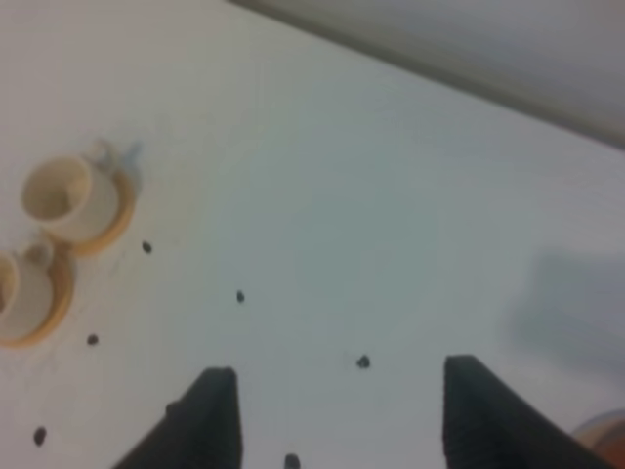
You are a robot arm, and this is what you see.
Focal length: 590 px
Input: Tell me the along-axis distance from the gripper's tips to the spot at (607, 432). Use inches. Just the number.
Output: 6.2
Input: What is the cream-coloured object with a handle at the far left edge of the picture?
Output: A cup
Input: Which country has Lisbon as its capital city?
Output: Portugal
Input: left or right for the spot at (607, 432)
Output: right
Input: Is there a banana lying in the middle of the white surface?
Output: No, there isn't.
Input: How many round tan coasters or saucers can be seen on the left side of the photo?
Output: There are two round tan coasters or saucers.
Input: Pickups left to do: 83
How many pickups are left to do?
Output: 83 pickups
